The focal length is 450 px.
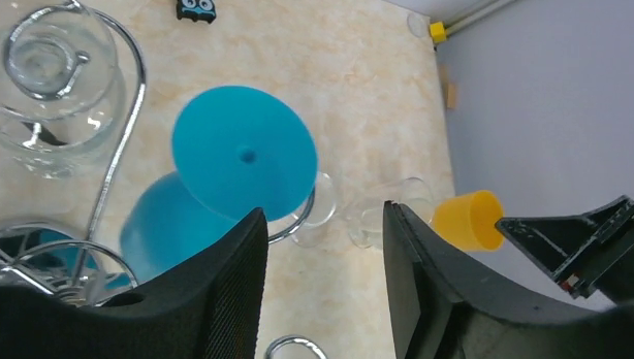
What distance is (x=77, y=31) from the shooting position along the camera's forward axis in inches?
7.40

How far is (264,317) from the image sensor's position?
57.5cm

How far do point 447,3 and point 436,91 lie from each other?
0.18 meters

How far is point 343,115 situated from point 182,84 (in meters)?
0.26

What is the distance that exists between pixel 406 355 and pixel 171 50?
546 millimetres

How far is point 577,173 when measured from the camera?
0.73 metres

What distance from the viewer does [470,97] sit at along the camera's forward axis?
0.90m

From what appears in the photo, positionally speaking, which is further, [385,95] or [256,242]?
[385,95]

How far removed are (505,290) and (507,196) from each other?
32.43 inches

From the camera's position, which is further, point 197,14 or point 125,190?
point 197,14

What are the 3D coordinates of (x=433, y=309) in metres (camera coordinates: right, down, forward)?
(0.020, 0.022, 0.077)

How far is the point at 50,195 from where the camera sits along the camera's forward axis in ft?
1.52

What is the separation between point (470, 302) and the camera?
0.225 feet

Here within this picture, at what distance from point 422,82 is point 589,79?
0.925ft

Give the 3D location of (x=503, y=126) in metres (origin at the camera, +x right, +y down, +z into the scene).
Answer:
(0.359, -0.102, 0.842)

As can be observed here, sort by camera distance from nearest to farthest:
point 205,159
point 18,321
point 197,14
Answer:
1. point 18,321
2. point 205,159
3. point 197,14

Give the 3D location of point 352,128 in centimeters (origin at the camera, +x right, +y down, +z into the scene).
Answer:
(5.8, -8.3, 72.0)

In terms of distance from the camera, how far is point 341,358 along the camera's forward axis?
63.0 cm

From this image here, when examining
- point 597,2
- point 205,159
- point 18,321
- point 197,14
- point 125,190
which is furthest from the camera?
point 597,2

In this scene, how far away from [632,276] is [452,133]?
1.870 feet

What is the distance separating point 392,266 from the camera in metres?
0.12

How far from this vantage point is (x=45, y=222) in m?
0.46

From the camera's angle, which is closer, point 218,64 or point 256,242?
point 256,242
